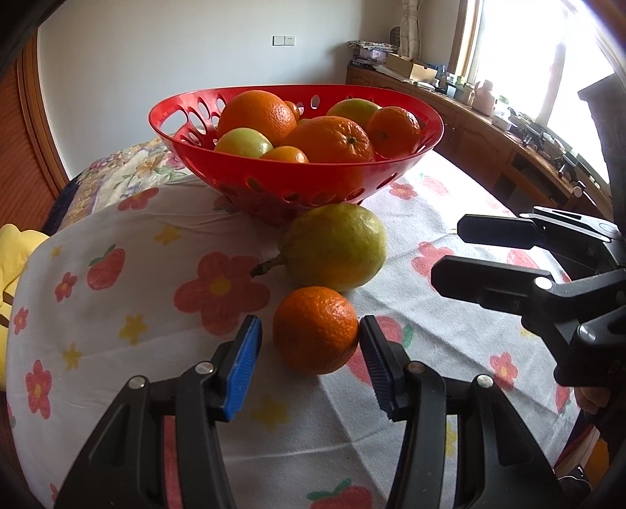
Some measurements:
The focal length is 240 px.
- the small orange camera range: 0.102 m
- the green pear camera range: 0.126 m
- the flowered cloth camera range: 0.146 m
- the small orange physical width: 0.041 m
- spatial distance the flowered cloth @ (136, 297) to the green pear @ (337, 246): 0.152 m
